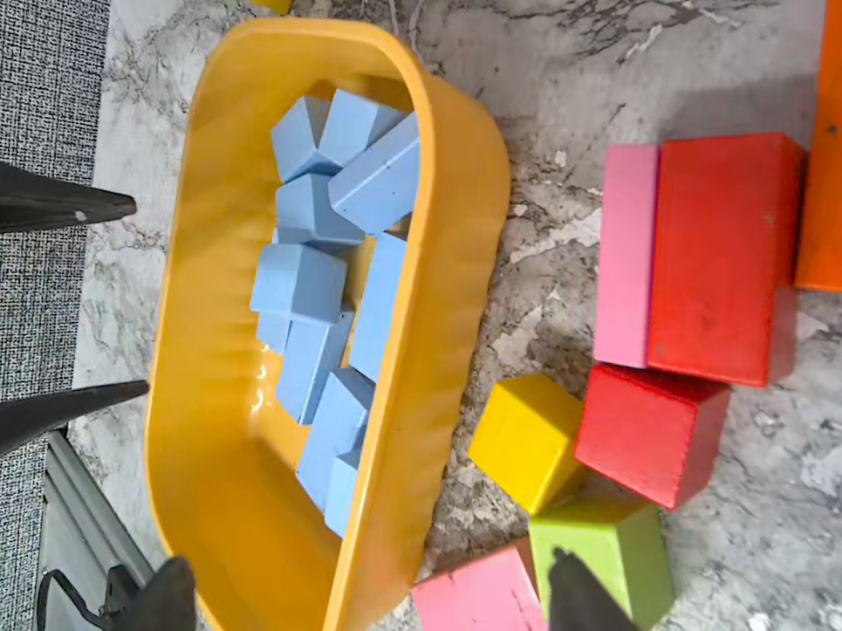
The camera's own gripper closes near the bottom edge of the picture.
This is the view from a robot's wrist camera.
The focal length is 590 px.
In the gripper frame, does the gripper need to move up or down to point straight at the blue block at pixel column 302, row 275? down
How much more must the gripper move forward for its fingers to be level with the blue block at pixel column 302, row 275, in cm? 18.5
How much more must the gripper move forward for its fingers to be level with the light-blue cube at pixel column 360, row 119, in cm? 18.8
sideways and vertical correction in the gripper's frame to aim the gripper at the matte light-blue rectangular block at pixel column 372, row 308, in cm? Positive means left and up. (+0.2, -4.2)
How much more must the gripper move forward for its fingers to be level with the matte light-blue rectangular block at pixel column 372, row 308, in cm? 15.6
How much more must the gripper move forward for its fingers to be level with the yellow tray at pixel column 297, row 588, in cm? 12.2
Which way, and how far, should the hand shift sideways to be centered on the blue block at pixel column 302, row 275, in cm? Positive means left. +3.5
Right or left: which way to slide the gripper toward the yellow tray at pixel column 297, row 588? left
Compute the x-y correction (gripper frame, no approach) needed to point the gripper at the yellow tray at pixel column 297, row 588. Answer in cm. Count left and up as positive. (+3.7, -16.6)
